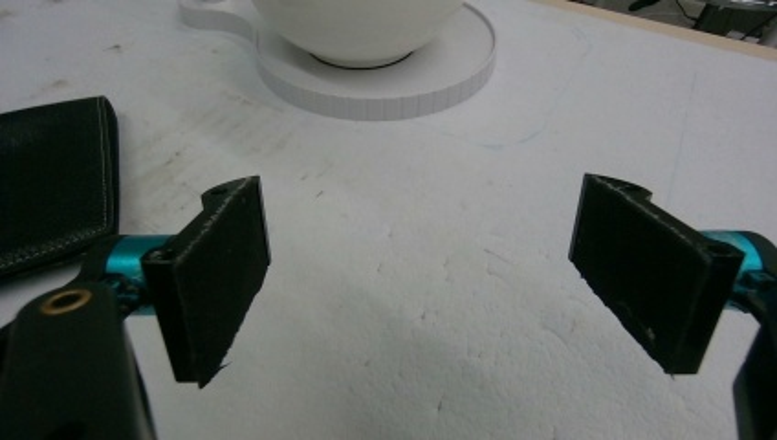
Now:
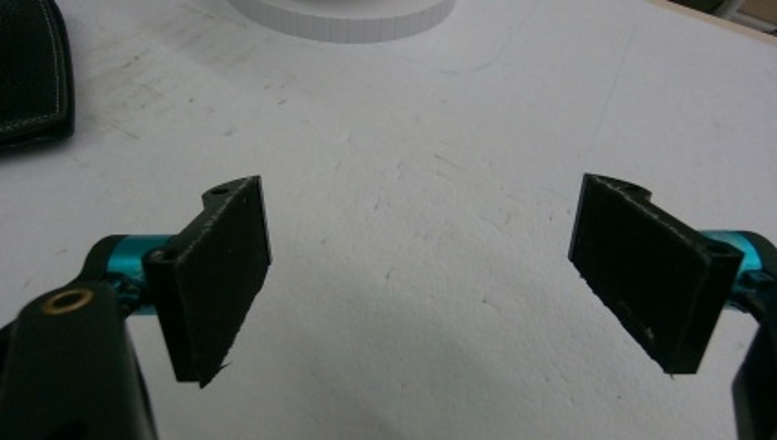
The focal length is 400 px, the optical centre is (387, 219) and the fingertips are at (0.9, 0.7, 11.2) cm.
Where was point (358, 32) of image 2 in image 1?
[395, 109]
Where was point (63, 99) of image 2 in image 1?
[110, 211]
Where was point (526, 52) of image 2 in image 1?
[576, 115]
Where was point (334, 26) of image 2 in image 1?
[371, 106]
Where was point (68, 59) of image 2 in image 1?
[114, 165]
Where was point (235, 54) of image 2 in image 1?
[272, 141]
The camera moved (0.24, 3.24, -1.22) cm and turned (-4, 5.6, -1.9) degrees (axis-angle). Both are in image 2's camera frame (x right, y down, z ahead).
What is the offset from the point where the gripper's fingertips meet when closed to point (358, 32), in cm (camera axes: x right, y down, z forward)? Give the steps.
Same point in image 1: (395, 109)
Lens distortion: small
Corrected for the turn = (395, 109) rotated by (4, -5.6, 1.9) degrees = (360, 78)
Shift in y = 78 - 32 = 46 px
Pixels from centre = 78 - 219 = -141 px
Depth = (focal length · move down - pixels from centre · move ahead) / shift = (400 · 3.24 - (-141) · (-1.22)) / 46 = (1296 - 172.02) / 46 = 1123.98 / 46 = 24.4 cm
Right of the camera = (x - centre x) · depth / focal length = (358 - 387) · 24.4 / 400 = -1.8 cm
Down from the camera = (y - centre y) · depth / focal length = (32 - 219) · 24.4 / 400 = -11.4 cm
From the fingertips = (right, down, depth) - fingertips = (-1.8, -11.4, 24.4) - (0.9, 0.7, 11.2) = (-2.7, -12.1, 13.2) cm
Would closing now pinch that exact spot? no
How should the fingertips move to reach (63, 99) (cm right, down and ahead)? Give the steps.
Same point in image 1: (110, 211)
Lens distortion: small
Corrected for the turn = (110, 211) rotated by (4, -5.6, 1.9) degrees = (47, 171)
Shift in y = 171 - 99 = 72 px
Pixels from centre = 171 - 219 = -48 px
Depth = (focal length · move down - pixels from centre · move ahead) / shift = (400 · 3.24 - (-48) · (-1.22)) / 72 = (1296 - 58.56) / 72 = 1237.44 / 72 = 17.2 cm
Right of the camera ≈ -14.1 cm
Down from the camera ≈ -5.2 cm
From the fingertips = (right, down, depth) - fingertips = (-14.1, -5.2, 17.2) - (0.9, 0.7, 11.2) = (-15.0, -5.9, 6.0) cm
Would closing now pinch that exact spot? no
